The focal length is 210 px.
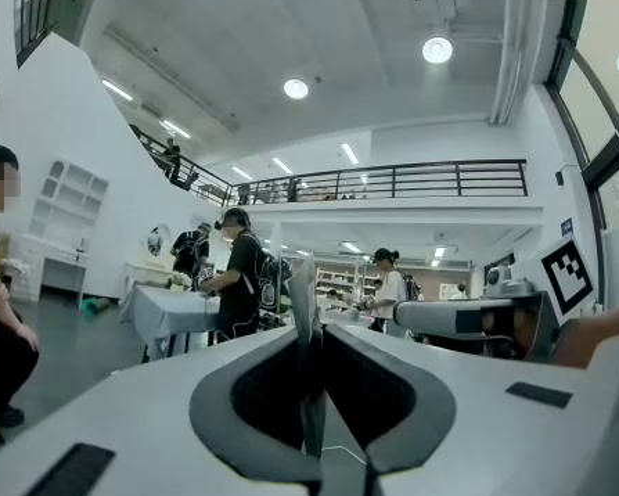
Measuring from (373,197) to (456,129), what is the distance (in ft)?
9.044

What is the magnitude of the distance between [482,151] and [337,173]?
360.6 cm

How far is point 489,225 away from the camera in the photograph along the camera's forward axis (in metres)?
3.217

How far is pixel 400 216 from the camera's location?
4025 millimetres

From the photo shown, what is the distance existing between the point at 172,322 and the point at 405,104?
247.53 inches

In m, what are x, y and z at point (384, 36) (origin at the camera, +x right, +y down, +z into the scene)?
(1.653, -4.634, 3.127)

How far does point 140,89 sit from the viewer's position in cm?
457.0

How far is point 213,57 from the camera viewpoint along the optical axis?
13.035 feet

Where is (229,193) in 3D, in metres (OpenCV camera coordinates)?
(-2.915, -1.938, 7.136)

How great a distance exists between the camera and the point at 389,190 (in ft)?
14.569

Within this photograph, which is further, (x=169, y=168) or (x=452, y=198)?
(x=169, y=168)

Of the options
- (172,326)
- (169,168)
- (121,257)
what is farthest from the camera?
(169,168)

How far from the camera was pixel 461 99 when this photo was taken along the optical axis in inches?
145.42

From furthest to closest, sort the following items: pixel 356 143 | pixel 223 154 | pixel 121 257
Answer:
1. pixel 223 154
2. pixel 356 143
3. pixel 121 257

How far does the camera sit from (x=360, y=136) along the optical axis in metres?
5.809

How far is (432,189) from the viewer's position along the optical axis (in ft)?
12.981

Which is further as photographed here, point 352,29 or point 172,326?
point 352,29

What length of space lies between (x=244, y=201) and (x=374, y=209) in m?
4.493

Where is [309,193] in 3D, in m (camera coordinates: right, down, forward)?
(-0.004, -1.487, 5.550)

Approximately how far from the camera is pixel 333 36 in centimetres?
335.5

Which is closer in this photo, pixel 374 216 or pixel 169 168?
pixel 374 216

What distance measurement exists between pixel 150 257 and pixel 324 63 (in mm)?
6002

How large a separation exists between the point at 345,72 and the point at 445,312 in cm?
620.9
